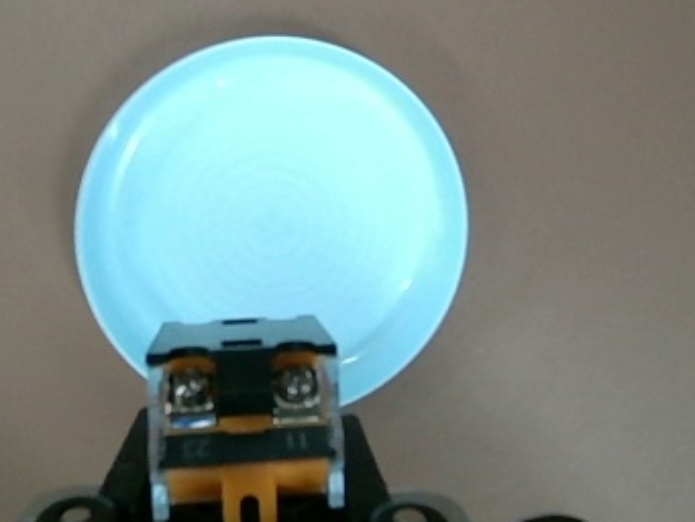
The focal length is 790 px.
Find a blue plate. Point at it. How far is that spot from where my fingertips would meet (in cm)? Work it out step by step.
Where the fingertips would meet: at (250, 483), depth ≈ 16.4 cm
Blue plate: at (274, 180), depth ≈ 38.5 cm
Forward = object depth - fingertip depth = 38.5 - 16.4 = 22.1 cm
Right of the fingertips ≈ -0.2 cm
Down from the fingertips ≈ -6.4 cm
Distance = sqrt(forward^2 + right^2 + down^2) = sqrt(22.1^2 + (-0.2)^2 + (-6.4)^2) = 23.0 cm
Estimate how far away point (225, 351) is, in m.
0.12
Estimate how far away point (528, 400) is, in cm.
42.5
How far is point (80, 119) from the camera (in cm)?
37.5
